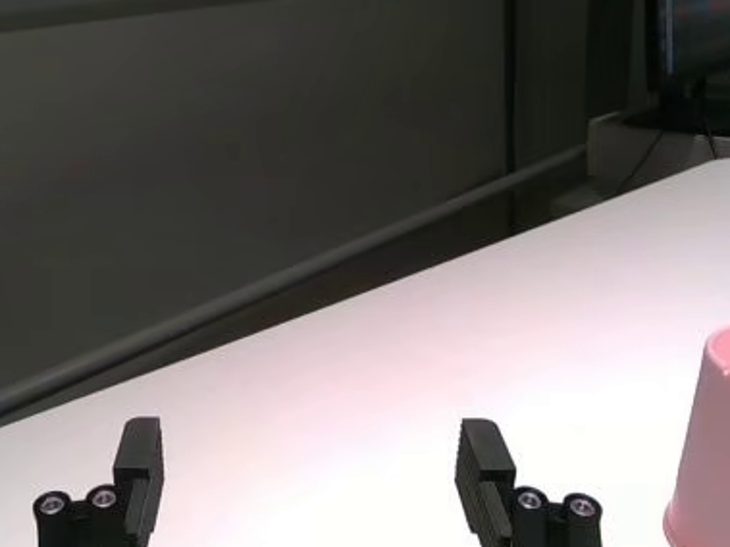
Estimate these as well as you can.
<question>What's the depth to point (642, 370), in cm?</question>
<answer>45 cm.</answer>
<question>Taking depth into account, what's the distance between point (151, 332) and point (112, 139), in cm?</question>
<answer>26 cm.</answer>
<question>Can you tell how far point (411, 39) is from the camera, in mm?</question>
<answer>1268 mm.</answer>
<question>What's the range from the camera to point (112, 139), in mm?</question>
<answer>888 mm.</answer>
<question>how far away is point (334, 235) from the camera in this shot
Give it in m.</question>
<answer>1.24 m.</answer>
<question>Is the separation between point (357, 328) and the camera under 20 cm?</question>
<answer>No.</answer>
